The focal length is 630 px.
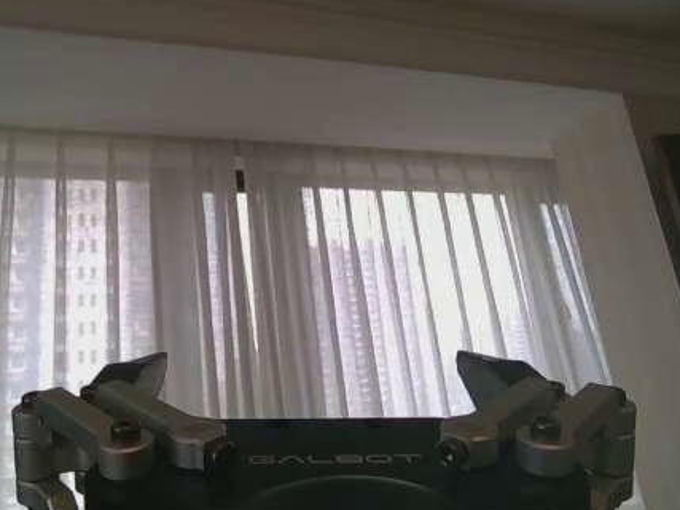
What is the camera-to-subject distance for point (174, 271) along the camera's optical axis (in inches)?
96.51

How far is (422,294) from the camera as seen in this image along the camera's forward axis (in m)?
2.911

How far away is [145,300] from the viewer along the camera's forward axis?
7.785 ft

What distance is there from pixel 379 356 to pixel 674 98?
5.176ft

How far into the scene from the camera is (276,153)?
9.225ft

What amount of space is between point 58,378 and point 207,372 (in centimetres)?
54.4

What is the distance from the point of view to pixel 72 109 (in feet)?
6.865

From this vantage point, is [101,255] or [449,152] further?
[449,152]

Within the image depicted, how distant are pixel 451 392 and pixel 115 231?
1.570m

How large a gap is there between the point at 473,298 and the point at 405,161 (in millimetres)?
727

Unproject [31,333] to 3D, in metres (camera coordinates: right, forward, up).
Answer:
(-1.103, 2.166, -0.282)

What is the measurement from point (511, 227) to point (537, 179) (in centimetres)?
34.9

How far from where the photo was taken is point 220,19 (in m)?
1.819

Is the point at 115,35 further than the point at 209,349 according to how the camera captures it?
No

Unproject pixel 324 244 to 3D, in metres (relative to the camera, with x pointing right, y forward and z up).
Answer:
(-0.075, 2.786, 0.050)

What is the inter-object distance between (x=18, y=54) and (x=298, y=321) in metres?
1.468

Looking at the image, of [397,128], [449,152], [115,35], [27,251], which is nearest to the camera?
[115,35]

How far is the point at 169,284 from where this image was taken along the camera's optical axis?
95.71 inches

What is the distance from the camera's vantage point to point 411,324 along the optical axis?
284.8 cm

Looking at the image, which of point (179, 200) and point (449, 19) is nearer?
point (449, 19)

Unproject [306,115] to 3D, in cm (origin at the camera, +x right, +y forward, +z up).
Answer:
(-12.9, 234.9, 52.8)

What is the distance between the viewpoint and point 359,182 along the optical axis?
295.3 cm

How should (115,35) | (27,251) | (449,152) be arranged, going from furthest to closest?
(449,152), (27,251), (115,35)
